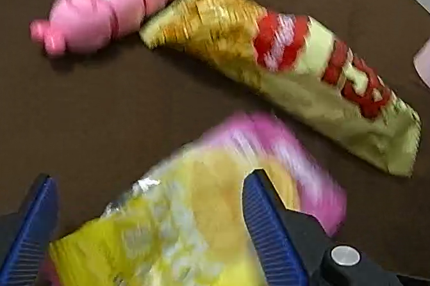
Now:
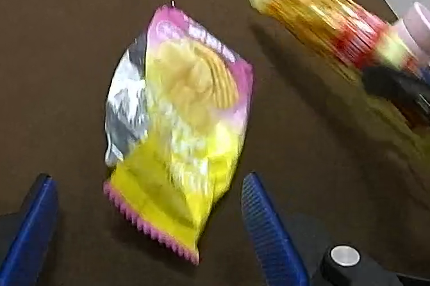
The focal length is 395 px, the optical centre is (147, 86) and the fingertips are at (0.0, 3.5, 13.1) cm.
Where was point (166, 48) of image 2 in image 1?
[205, 160]
